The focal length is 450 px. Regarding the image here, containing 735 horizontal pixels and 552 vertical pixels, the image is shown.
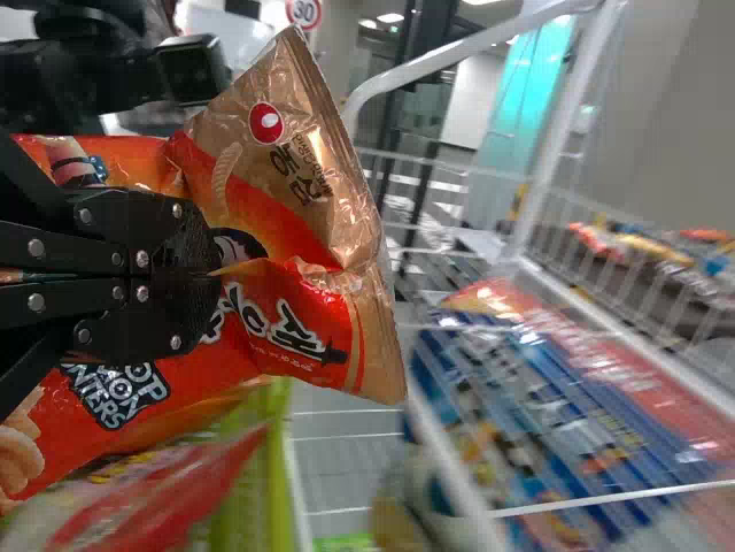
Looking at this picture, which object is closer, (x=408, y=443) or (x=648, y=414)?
(x=648, y=414)

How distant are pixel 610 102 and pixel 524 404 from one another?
1.939 metres

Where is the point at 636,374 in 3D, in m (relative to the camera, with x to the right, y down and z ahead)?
(0.225, 0.086, 0.382)

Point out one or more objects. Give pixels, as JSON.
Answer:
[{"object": "red-and-gold bag", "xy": [293, 309]}]

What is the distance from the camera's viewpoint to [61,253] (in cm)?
10.3

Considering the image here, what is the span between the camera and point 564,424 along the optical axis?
0.358m

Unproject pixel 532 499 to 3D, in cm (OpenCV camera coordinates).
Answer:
(12.4, 17.6, 34.9)

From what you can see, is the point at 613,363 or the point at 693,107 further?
the point at 693,107

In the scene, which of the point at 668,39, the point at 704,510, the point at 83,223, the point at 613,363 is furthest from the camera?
the point at 668,39

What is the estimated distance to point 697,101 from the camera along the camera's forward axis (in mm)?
1789

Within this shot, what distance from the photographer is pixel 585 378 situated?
0.382m

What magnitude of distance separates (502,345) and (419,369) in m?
0.097

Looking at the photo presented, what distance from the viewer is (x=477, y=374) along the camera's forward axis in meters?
0.431

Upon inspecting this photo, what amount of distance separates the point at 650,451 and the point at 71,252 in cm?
37.7

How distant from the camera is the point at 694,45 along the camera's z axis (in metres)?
1.698

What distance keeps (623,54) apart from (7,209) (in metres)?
2.248

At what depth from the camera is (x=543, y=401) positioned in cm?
37.6

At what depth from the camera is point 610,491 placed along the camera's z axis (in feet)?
1.039
